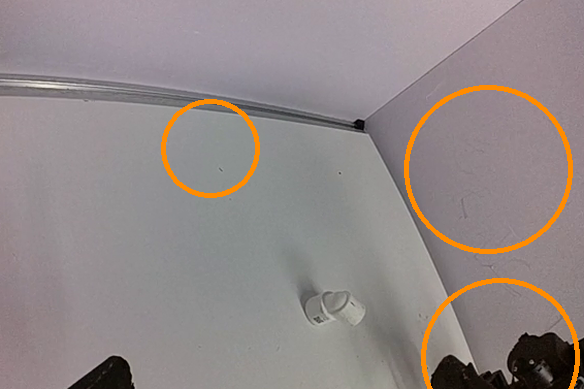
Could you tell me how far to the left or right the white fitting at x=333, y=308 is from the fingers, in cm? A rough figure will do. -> 6 cm right or so.
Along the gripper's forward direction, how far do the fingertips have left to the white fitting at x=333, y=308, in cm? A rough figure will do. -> About 24 cm.
